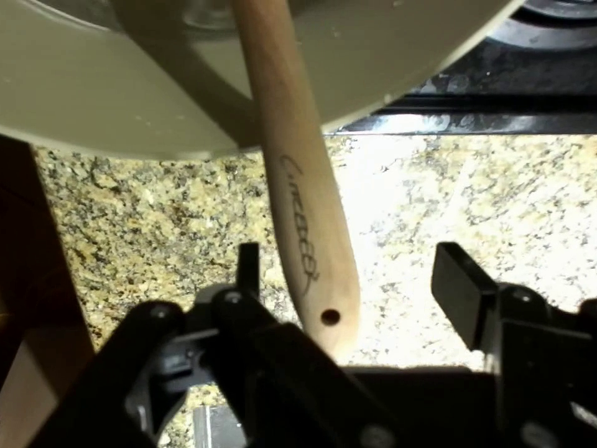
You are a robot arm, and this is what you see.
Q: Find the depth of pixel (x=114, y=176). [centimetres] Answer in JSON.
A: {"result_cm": 33.6}
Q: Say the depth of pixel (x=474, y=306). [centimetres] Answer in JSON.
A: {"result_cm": 14.1}
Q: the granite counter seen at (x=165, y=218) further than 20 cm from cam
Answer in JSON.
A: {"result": true}
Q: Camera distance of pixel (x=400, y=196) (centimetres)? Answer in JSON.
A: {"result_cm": 38.3}
